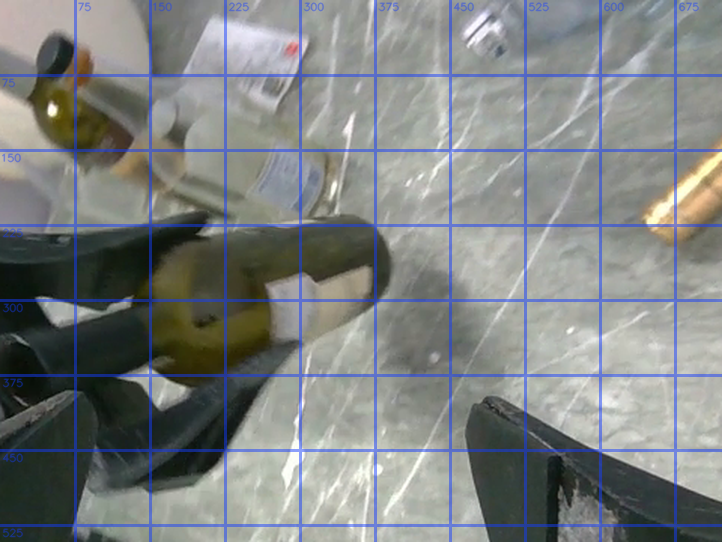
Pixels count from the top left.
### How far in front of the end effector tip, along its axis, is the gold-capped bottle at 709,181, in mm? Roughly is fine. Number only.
208

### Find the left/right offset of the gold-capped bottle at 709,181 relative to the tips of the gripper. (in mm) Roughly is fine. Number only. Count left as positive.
-225

